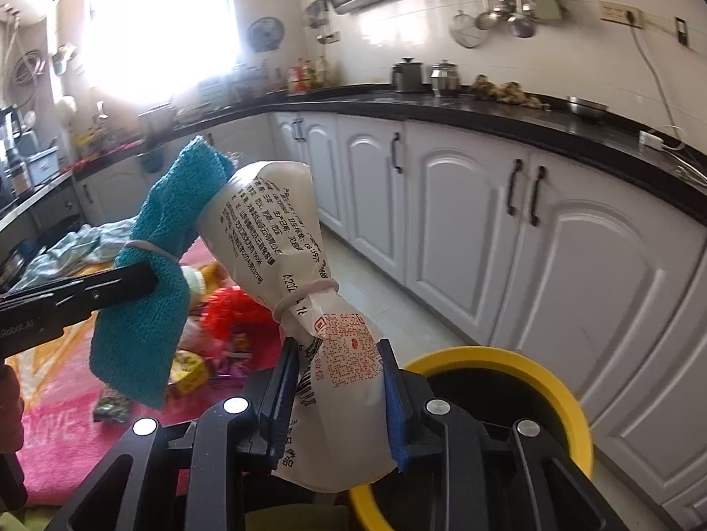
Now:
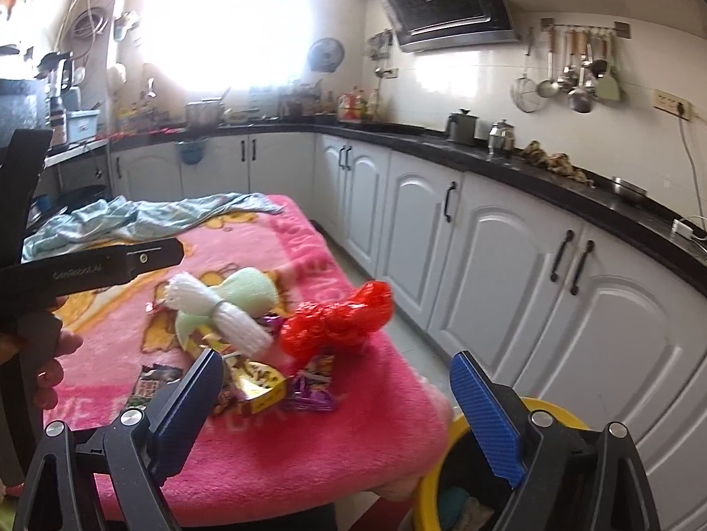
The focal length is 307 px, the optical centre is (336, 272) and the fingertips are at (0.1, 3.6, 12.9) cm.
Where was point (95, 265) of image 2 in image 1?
[27, 321]
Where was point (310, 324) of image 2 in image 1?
[220, 308]
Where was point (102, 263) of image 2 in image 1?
[34, 319]
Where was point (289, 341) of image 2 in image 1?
[207, 327]
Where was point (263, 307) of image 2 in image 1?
[192, 300]
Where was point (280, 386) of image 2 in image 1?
[200, 368]
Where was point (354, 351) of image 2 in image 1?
[271, 326]
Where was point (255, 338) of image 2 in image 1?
[183, 329]
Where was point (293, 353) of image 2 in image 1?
[217, 336]
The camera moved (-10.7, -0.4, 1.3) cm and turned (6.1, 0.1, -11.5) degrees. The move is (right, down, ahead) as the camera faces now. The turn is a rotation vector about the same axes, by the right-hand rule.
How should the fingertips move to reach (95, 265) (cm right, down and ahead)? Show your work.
Same point in image 1: (27, 321)
Lens distortion: too large to triangulate
Depth ≈ 11.1 cm
Right of the camera ≈ -11.3 cm
Down from the camera ≈ -0.3 cm
From the fingertips = (right, down, depth) - fingertips = (-11.3, -0.3, 11.1) - (0.1, 3.6, 12.9) = (-11.4, -3.9, -1.8) cm
Between the fingers? no
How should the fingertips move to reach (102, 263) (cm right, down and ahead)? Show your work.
Same point in image 1: (34, 319)
Lens distortion: too large to triangulate
Depth ≈ 11.3 cm
Right of the camera ≈ -11.0 cm
Down from the camera ≈ -0.4 cm
From the fingertips = (right, down, depth) - fingertips = (-11.0, -0.4, 11.3) - (0.1, 3.6, 12.9) = (-11.1, -4.0, -1.6) cm
Between the fingers? no
